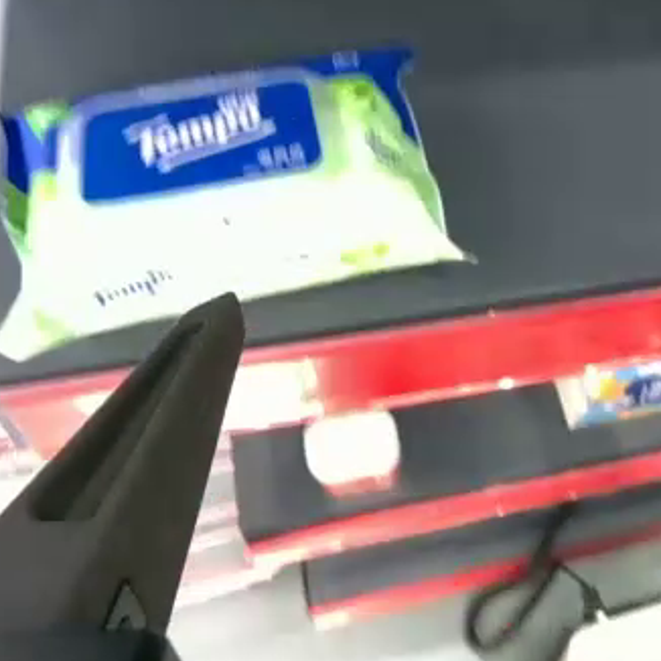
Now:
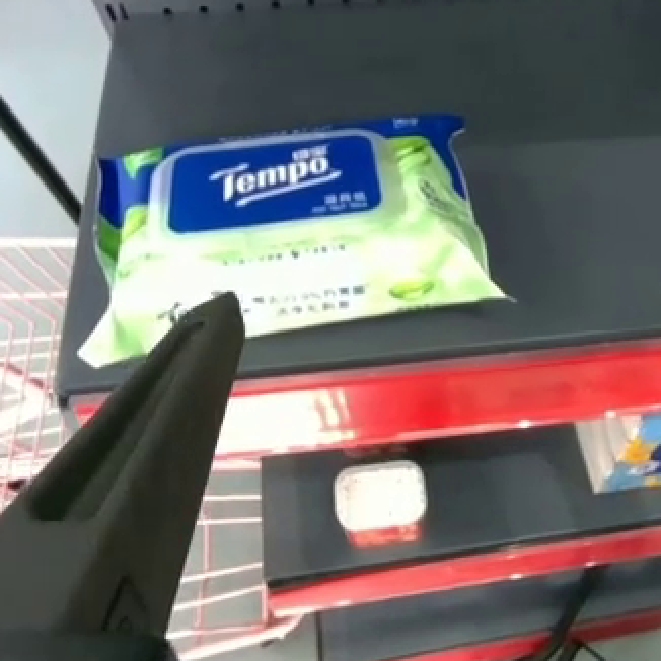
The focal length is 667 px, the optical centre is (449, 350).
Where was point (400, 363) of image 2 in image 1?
[357, 332]
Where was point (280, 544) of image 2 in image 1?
[254, 497]
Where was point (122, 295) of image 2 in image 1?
[35, 277]
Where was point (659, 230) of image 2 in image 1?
[633, 168]
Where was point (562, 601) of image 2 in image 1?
[542, 524]
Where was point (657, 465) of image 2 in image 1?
[632, 400]
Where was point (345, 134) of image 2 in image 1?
[277, 81]
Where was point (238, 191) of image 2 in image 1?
[158, 150]
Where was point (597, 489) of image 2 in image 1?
[572, 426]
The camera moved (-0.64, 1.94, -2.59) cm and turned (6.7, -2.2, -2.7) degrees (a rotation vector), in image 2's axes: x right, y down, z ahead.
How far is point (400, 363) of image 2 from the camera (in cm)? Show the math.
Same point in image 1: (357, 332)
Lens distortion: small
Without the rotation = (357, 332) rotated by (-6.7, 2.2, 2.7) degrees = (382, 406)
Shift in y = 406 - 363 = 43 px
Pixels from centre = 406 - 350 = 56 px
Depth = (focal length * move down - pixels from centre * move ahead) / shift = (667 * 1.94 - 56 * (-2.59)) / 43 = (1293.98 - (-145.04)) / 43 = 1439.02 / 43 = 33.5 cm
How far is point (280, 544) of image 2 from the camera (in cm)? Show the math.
Same point in image 1: (254, 497)
Lens distortion: small
Without the rotation = (254, 497) rotated by (-6.7, 2.2, 2.7) degrees = (267, 570)
Shift in y = 570 - 544 = 26 px
Pixels from centre = 570 - 350 = 220 px
Depth = (focal length * move down - pixels from centre * move ahead) / shift = (667 * 1.94 - 220 * (-2.59)) / 26 = (1293.98 - (-569.8)) / 26 = 1863.78 / 26 = 71.7 cm
